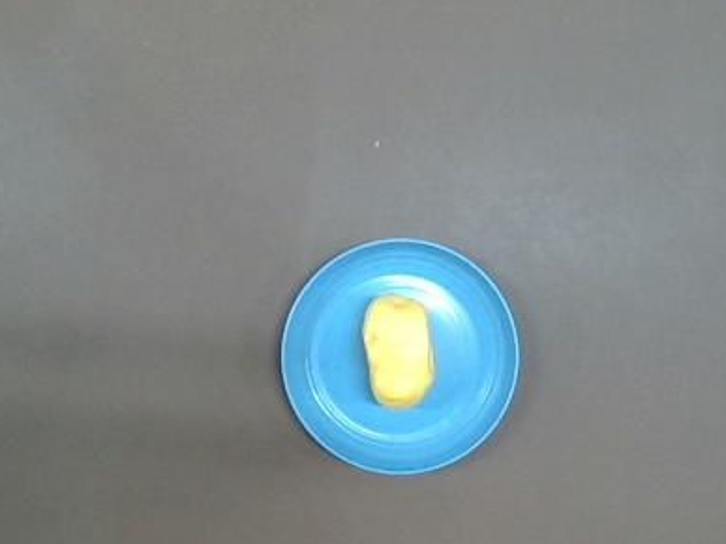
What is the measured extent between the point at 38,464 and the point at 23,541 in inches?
2.82

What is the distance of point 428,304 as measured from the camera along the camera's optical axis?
61.4cm

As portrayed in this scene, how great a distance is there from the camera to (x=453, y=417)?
0.613m

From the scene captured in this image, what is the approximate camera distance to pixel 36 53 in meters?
0.632

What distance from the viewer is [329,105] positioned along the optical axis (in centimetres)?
62.3

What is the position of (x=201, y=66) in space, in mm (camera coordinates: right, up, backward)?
(-134, 170, -627)

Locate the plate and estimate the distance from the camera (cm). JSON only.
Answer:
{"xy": [329, 413], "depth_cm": 61.3}

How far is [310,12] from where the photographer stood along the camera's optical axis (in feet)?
2.045

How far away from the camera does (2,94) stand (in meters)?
0.633

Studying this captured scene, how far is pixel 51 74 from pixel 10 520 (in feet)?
1.270

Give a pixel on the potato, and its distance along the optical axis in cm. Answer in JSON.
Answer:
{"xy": [398, 349], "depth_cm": 57.1}

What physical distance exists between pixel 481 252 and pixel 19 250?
1.290ft

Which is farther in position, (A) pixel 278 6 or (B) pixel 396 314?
(A) pixel 278 6

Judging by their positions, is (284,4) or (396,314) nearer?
(396,314)

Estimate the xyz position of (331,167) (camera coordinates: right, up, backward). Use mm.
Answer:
(-26, 87, -624)

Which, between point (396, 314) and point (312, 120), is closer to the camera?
point (396, 314)

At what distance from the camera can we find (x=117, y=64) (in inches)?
24.78

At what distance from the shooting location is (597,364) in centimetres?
61.5

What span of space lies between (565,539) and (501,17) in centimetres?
45.2
